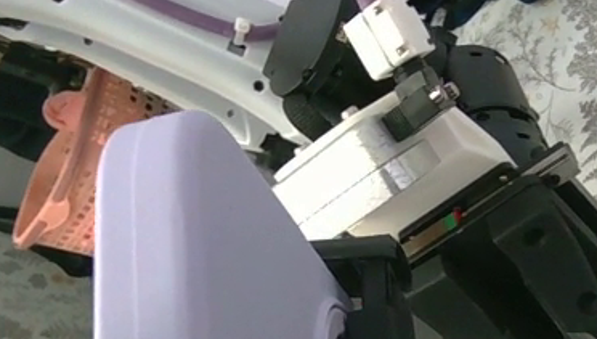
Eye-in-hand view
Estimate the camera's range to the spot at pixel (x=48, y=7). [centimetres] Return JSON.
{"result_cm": 34.2}
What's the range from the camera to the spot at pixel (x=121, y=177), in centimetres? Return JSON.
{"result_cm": 7.7}
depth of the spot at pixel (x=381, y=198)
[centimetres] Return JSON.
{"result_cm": 19.8}
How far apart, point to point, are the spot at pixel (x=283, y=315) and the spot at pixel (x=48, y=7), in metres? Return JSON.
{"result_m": 0.284}
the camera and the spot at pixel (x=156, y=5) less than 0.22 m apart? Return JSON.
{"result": false}
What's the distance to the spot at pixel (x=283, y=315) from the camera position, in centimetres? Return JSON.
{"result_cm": 9.3}
